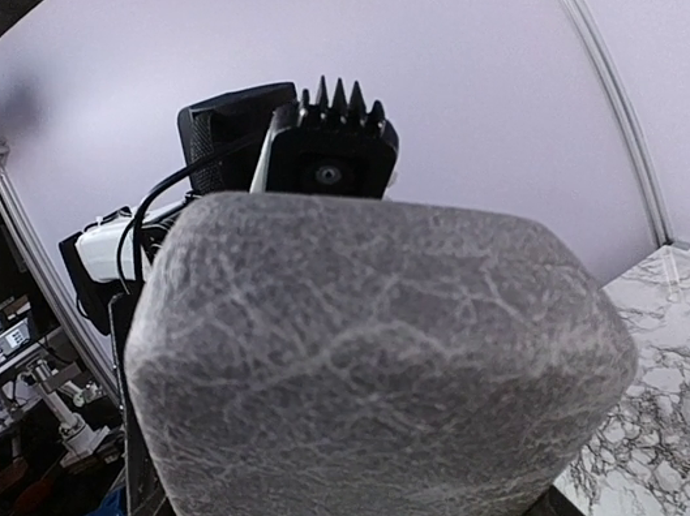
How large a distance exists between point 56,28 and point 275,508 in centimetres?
86.5

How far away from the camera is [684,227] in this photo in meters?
0.65

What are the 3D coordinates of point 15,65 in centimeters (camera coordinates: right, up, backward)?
(-60.0, 35.3, -61.6)

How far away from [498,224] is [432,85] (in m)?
0.67

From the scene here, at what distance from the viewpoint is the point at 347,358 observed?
0.144 feet

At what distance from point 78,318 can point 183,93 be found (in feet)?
1.41

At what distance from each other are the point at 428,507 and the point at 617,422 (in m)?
0.47

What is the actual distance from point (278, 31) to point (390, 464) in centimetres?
70.6

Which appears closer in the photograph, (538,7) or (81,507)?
(538,7)

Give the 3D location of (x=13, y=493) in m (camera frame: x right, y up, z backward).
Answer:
(-2.249, -1.582, -2.179)

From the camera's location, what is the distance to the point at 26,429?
281.0 centimetres

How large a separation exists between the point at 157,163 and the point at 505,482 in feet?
2.34

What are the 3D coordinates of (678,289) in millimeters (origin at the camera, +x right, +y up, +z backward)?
(499, -46, -544)

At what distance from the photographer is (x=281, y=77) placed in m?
0.66

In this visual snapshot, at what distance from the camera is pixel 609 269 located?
736 millimetres

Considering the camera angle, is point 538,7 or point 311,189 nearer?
point 311,189

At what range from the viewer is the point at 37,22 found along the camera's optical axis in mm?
604

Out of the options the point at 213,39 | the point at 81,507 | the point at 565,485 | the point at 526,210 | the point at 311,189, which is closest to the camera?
the point at 311,189

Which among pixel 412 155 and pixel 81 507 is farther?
pixel 81 507

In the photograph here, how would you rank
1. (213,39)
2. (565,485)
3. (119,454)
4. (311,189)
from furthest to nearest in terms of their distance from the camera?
(119,454), (213,39), (565,485), (311,189)

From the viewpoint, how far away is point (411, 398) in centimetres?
4.7

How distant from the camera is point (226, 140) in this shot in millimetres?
209

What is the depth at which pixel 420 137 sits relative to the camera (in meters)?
0.68
